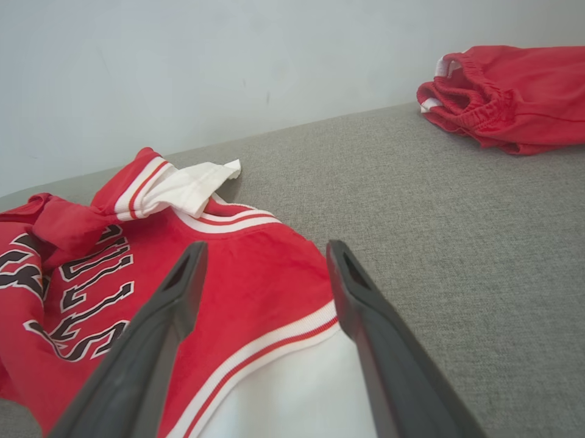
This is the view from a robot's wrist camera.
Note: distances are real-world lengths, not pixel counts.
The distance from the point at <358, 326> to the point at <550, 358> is 10.9 centimetres.
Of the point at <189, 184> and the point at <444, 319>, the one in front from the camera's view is the point at <444, 319>.
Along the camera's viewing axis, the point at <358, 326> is 7.7 centimetres out.
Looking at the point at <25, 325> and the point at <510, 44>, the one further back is the point at <510, 44>.
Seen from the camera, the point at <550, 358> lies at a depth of 12.7 centimetres.
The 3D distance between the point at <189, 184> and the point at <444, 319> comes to 18.0 centimetres.
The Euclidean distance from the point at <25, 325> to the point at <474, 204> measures 28.6 centimetres.
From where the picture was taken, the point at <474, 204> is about 19.5 centimetres away.
